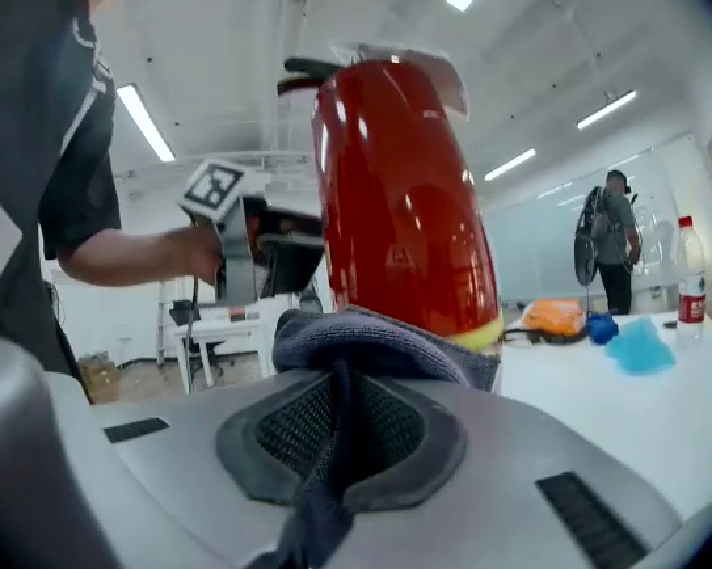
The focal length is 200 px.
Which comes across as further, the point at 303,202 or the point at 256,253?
the point at 303,202

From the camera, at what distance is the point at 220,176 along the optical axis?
15.9 cm

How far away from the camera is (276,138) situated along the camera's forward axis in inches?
98.17

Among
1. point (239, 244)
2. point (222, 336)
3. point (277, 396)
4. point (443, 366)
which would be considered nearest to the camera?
point (277, 396)

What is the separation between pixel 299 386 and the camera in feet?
0.26

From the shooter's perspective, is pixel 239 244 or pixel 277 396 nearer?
pixel 277 396

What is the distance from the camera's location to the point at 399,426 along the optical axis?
0.242 ft

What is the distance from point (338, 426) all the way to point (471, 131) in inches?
188.46

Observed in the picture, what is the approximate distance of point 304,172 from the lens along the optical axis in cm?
300.7

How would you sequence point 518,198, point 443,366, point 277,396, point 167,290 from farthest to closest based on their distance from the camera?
1. point 518,198
2. point 167,290
3. point 443,366
4. point 277,396

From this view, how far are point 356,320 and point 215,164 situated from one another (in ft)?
0.71

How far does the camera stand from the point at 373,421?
9.0cm

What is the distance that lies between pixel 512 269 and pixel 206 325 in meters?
5.79

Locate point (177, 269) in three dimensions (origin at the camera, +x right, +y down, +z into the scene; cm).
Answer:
(-18.7, -1.2, 16.4)

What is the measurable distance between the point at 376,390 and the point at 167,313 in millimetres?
4053

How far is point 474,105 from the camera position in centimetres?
230.7

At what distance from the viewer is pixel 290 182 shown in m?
3.09

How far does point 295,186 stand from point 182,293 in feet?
8.93

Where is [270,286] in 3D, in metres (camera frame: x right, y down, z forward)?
(-0.094, 0.003, 0.208)

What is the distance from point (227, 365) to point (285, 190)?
3.12 meters

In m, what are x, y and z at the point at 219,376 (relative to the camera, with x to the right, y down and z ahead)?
(-1.769, 1.256, 2.188)

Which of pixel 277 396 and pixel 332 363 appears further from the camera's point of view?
pixel 332 363

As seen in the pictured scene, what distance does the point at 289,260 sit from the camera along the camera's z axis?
0.656 ft
